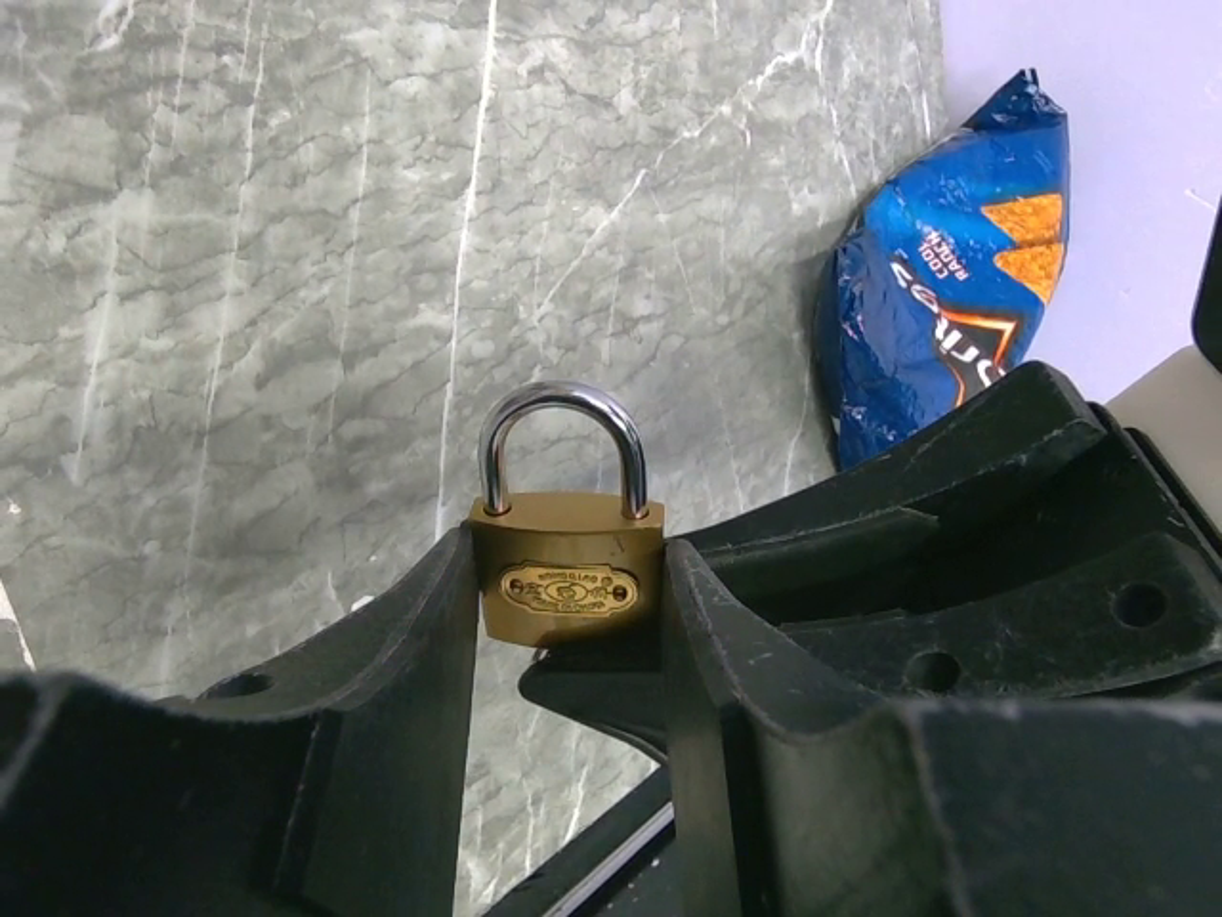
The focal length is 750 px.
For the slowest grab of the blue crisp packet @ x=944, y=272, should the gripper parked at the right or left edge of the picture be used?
left
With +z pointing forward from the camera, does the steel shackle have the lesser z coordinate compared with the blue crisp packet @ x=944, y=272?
yes
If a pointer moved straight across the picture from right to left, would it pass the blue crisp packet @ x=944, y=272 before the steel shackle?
yes
